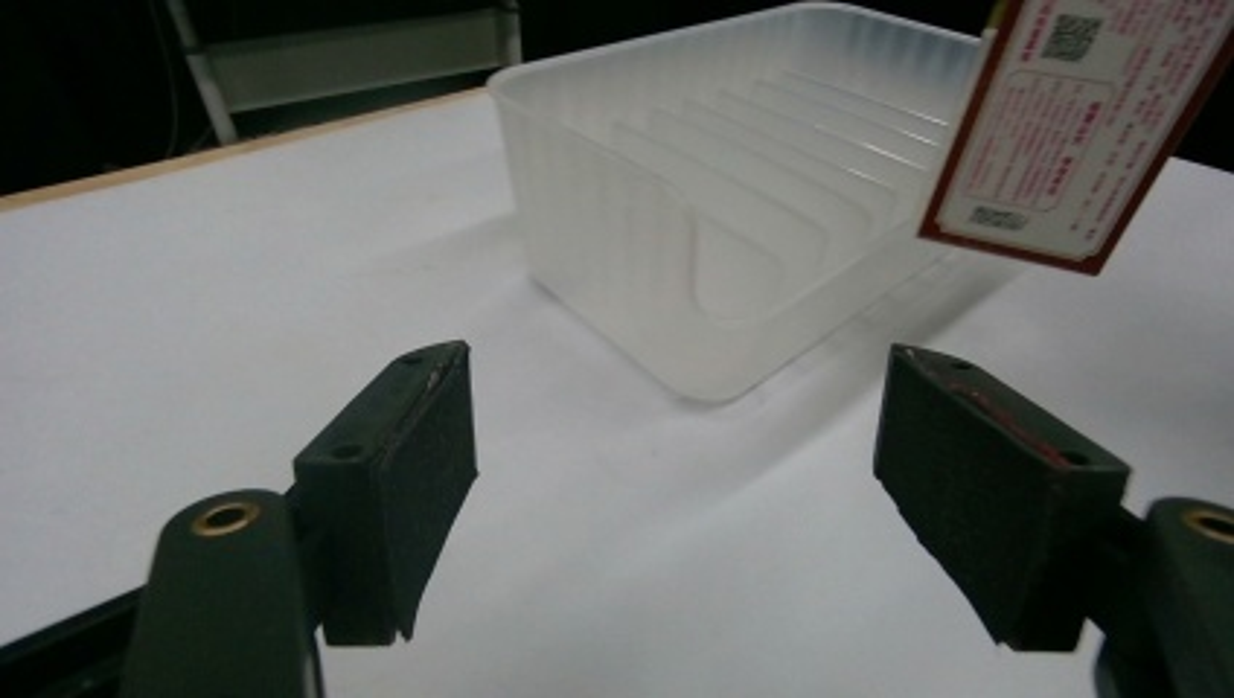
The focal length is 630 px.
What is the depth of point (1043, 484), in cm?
6.8
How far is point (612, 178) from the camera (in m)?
0.211
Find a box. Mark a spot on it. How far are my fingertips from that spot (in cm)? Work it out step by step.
Where the fingertips would meet: at (671, 391), depth ≈ 11.4 cm
Box: at (1069, 123), depth ≈ 19.6 cm
Forward = object depth - fingertip depth = 19.6 - 11.4 = 8.2 cm
Right of the fingertips ≈ 13.2 cm
Down from the fingertips ≈ -7.8 cm
Straight-line distance = √(forward² + right² + down²) = √(8.2² + 13.2² + (-7.8)²) = 17.4 cm
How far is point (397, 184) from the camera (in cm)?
37.4
